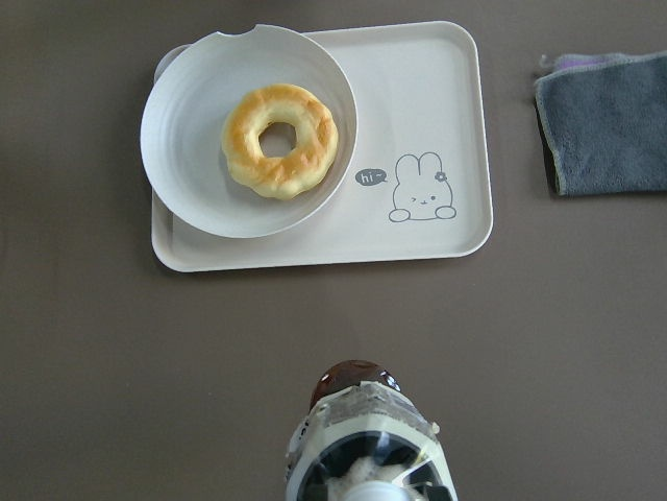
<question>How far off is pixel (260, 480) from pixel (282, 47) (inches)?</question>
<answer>~15 inches</answer>
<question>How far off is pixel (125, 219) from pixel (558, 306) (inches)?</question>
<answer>~16 inches</answer>
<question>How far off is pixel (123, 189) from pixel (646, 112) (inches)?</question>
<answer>~19 inches</answer>
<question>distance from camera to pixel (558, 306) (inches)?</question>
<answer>~16 inches</answer>
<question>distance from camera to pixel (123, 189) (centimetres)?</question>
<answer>~47 centimetres</answer>
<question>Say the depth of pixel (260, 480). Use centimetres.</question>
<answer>~42 centimetres</answer>
